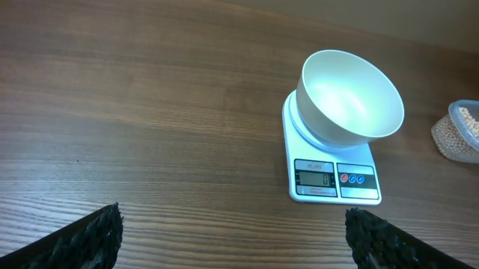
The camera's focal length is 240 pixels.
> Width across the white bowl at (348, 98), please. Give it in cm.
16.8 centimetres.
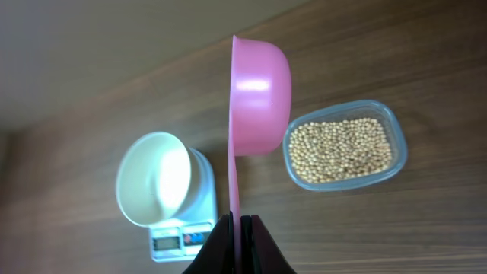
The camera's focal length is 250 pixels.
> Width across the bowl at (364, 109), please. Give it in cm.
16.0 centimetres.
